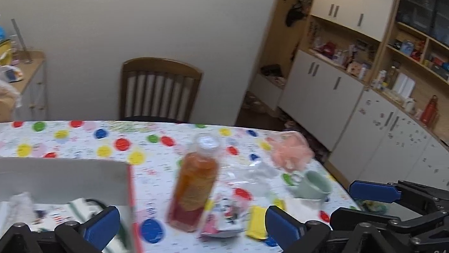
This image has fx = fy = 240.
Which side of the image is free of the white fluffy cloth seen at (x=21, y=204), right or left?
right
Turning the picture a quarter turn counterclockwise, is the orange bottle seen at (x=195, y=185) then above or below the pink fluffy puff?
below
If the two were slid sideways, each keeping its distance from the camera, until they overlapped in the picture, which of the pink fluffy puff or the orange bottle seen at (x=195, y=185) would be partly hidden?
the pink fluffy puff
